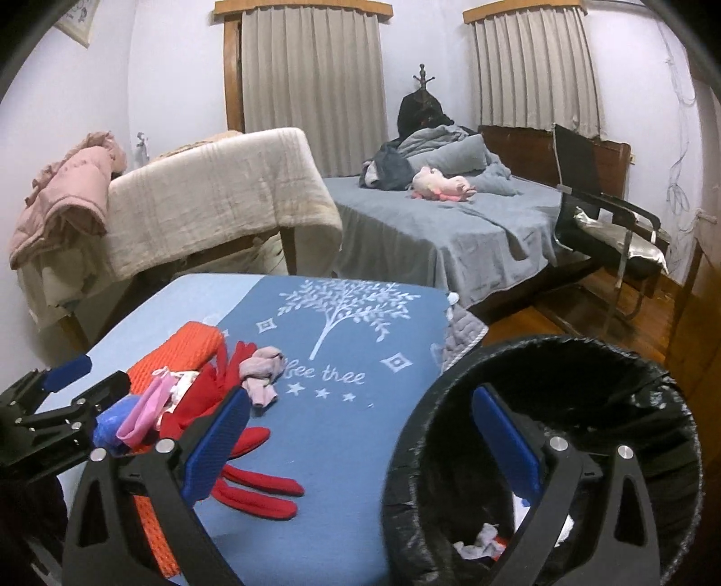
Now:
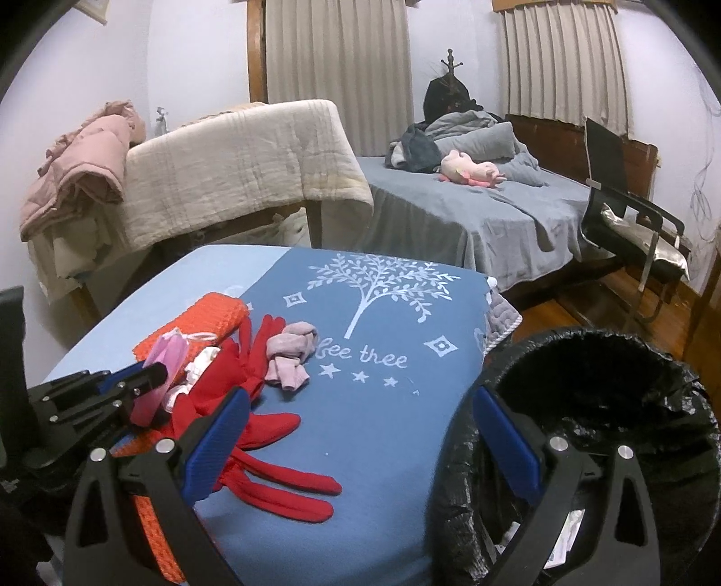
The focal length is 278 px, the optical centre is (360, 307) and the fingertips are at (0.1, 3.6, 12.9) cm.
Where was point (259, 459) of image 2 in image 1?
[234, 466]
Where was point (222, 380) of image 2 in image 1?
[201, 400]
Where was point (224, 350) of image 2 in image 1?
[202, 373]
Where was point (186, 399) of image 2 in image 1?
[171, 417]
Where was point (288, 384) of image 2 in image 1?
[258, 402]
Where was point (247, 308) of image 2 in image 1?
[223, 335]
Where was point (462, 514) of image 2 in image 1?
[407, 510]
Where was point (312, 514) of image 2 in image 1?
[279, 512]
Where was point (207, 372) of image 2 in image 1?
[188, 393]
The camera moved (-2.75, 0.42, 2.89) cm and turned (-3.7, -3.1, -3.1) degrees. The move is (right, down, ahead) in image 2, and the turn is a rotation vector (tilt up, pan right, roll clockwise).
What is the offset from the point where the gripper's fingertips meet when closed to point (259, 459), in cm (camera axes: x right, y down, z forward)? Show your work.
In image 1: (234, 466)
Lens distortion: too large to triangulate
Depth by eye: about 17.6 cm
Right of the camera: about -7.6 cm
Down from the camera: about 11.4 cm
From the fingertips = (right, down, depth) - fingertips = (-7.6, 11.4, 17.6) - (0.1, 3.6, 12.9) = (-7.7, 7.8, 4.7) cm
Is that point where the fingertips would close? no
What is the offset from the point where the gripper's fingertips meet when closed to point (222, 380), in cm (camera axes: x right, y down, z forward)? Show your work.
In image 1: (201, 400)
Lens distortion: too large to triangulate
Depth by eye: about 20.1 cm
Right of the camera: about -11.3 cm
Down from the camera: about 6.0 cm
From the fingertips = (right, down, depth) - fingertips = (-11.3, 6.0, 20.1) - (0.1, 3.6, 12.9) = (-11.4, 2.4, 7.2) cm
Is that point where the fingertips would close? no
